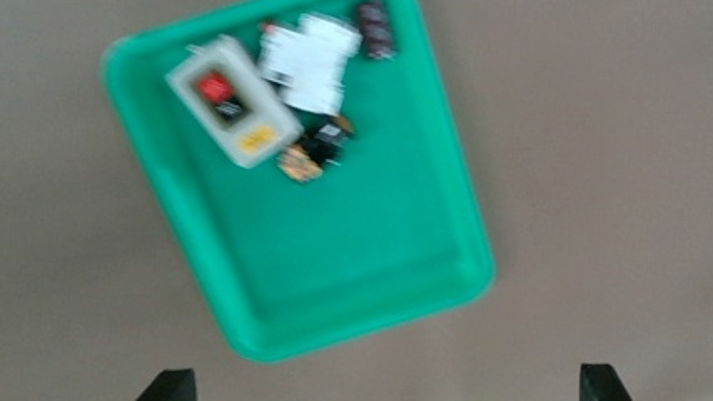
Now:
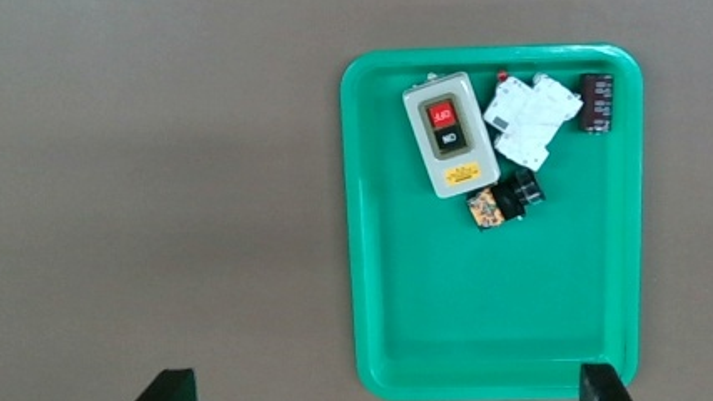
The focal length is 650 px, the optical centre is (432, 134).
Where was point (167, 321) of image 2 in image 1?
[31, 352]
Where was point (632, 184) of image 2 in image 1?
[435, 99]
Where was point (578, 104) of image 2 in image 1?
[355, 36]
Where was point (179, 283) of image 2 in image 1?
[27, 314]
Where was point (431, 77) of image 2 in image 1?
[193, 50]
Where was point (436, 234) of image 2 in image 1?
[263, 197]
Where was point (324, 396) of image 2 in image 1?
[212, 373]
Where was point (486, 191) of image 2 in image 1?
[291, 146]
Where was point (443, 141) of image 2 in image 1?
[224, 112]
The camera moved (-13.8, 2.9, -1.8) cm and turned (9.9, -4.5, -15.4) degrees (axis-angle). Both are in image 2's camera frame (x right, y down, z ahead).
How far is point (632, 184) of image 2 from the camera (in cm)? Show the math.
Same point in image 1: (435, 99)
Lens distortion: small
With the camera's turn undone = (435, 99) rotated by (-9.9, 4.5, 15.4) degrees = (480, 219)
Shift in x = 480 − 632 = -152 px
Pixels from centre = 480 − 432 = 48 px
Depth = (focal length × move right − pixels from centre × move ahead) / shift = (650 × (-13.8) − 48 × (-1.8)) / (-152) = (-8970 − (-86.4)) / (-152) = -8883.6 / (-152) = 58.4 cm
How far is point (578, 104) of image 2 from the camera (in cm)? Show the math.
Same point in image 1: (355, 36)
Lens distortion: small
With the camera's turn undone = (355, 36) rotated by (-9.9, 4.5, 15.4) degrees = (420, 138)
Shift in x = 420 − 578 = -158 px
Pixels from centre = 420 − 432 = -12 px
Depth = (focal length × move right − pixels from centre × move ahead) / shift = (650 × (-13.8) − (-12) × (-1.8)) / (-158) = (-8970 − 21.6) / (-158) = -8991.6 / (-158) = 56.9 cm
